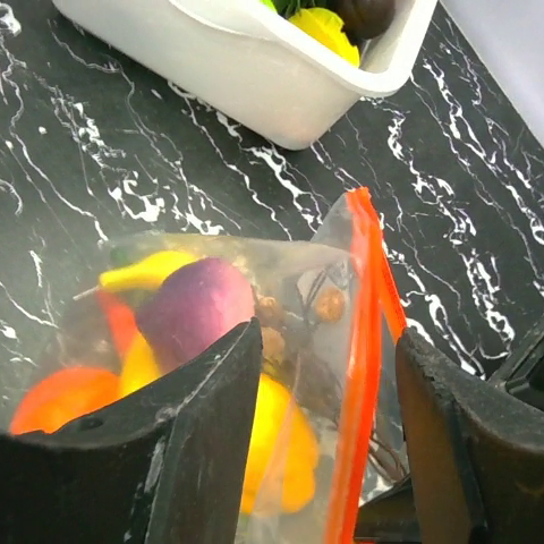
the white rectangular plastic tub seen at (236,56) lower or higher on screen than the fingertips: higher
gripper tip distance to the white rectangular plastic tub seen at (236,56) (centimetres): 30.0
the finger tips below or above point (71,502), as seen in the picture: above
